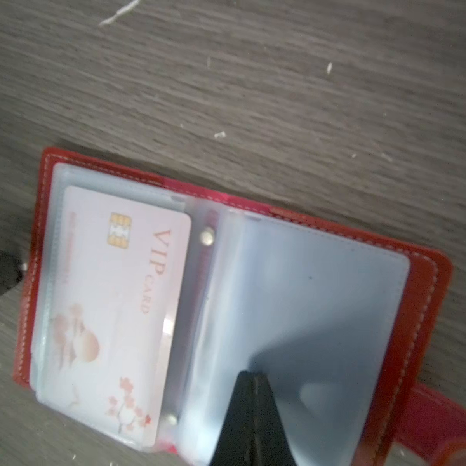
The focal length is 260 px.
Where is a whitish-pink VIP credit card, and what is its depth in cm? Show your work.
Location: (123, 307)
Opposite edges: (88, 425), (127, 199)
Size in the image = √((127 − 88)² + (425 − 199)²) = 229 px
Actual size ≈ 8.8 cm
Depth = focal length × actual size ÷ size in the image = 260 × 8.8 ÷ 229 = 10.0 cm
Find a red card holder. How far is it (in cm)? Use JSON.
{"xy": [430, 282], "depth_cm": 8.2}
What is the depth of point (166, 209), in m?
0.091
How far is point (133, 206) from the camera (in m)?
0.093
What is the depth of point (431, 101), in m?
0.079
